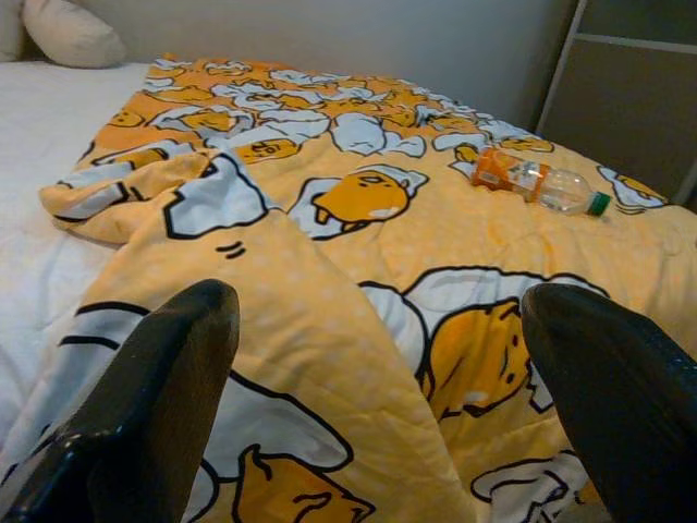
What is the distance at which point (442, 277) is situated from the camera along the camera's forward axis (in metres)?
0.460

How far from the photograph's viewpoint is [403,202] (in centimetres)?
56.7

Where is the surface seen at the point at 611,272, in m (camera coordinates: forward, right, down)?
(0.517, 0.307, 0.018)

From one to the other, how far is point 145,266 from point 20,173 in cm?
32.2

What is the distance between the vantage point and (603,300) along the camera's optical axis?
0.280ft

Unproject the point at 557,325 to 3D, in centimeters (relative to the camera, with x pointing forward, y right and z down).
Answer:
(9.0, 4.2, 1.4)

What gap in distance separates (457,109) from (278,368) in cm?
95.4

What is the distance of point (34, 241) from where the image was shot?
41.7cm

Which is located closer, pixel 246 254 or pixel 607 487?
pixel 607 487

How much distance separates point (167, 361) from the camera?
0.217 ft

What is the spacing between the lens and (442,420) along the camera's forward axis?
452 millimetres

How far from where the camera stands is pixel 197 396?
0.077 m

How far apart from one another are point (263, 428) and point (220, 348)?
0.301 meters

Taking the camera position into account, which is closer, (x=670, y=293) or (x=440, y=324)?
(x=440, y=324)

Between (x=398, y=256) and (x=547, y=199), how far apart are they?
0.269 metres

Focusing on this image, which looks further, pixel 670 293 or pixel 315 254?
pixel 670 293

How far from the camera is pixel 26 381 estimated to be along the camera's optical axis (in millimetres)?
326
